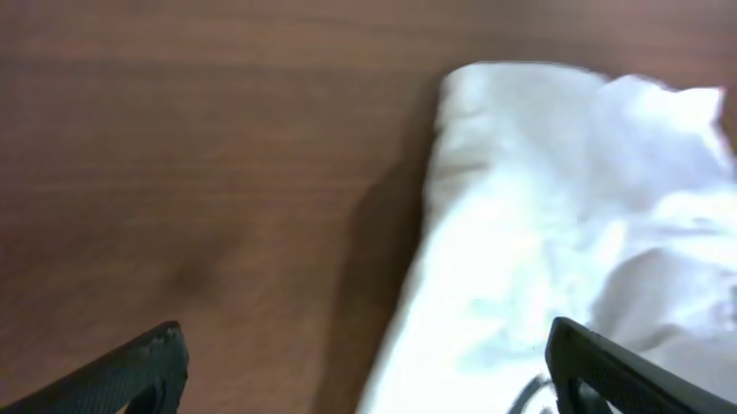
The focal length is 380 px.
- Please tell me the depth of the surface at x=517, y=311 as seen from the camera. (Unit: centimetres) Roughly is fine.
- 20 cm.
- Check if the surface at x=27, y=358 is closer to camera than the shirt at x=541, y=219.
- Yes.
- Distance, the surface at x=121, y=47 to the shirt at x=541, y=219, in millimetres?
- 271 mm.
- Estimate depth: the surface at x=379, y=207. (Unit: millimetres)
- 219 mm.
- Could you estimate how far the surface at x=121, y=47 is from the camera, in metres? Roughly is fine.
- 0.22 m.
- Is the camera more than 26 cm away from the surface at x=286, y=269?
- No.
